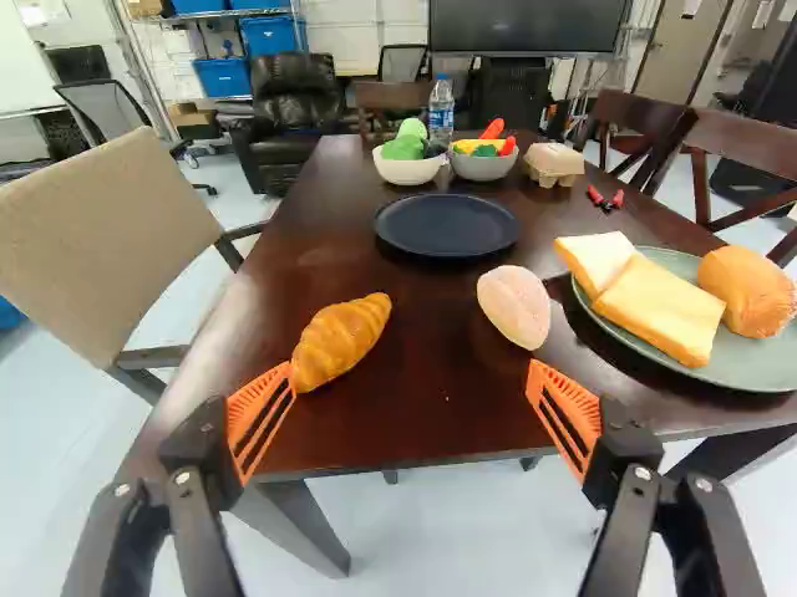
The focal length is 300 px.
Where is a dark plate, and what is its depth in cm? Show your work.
Position in the image: (446, 226)
Endpoints: (375, 229), (518, 229)
Size in pixels = 518 - 375 = 143 px
Actual size ≈ 24.5 cm
Depth = focal length * actual size / size in pixels = 300 * 24.5 / 143 = 51.4 cm
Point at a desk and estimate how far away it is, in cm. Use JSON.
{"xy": [419, 406], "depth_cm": 27.1}
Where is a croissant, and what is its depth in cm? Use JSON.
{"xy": [340, 337], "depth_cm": 28.3}
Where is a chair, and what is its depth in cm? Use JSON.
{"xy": [112, 236], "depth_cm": 49.9}
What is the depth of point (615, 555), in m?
0.081
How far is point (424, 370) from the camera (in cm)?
30.2
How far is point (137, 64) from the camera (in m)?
2.949
